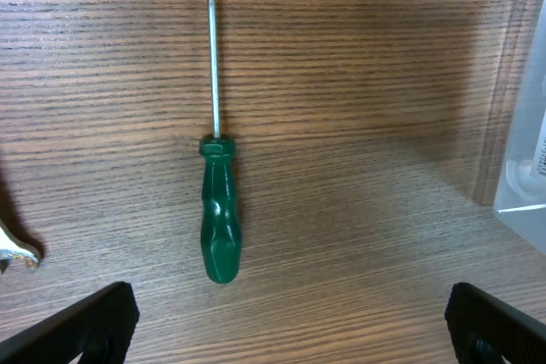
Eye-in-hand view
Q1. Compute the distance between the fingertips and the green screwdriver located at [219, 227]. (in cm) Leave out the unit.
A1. 6.3

